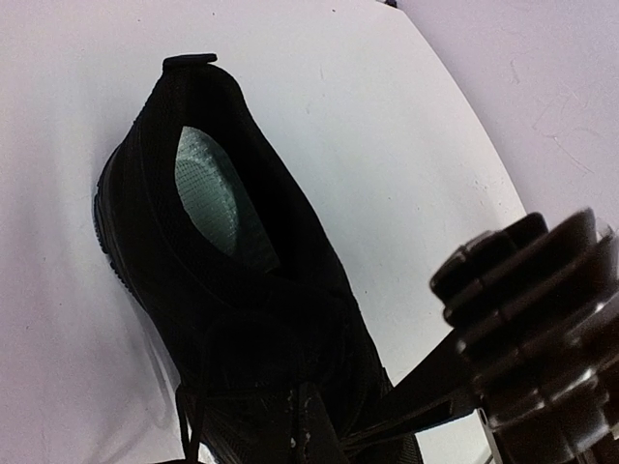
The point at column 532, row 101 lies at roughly 18.5 inches from the camera.
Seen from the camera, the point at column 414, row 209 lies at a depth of 12.8 inches.
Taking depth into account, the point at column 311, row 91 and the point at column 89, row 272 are 10.2 inches apart.
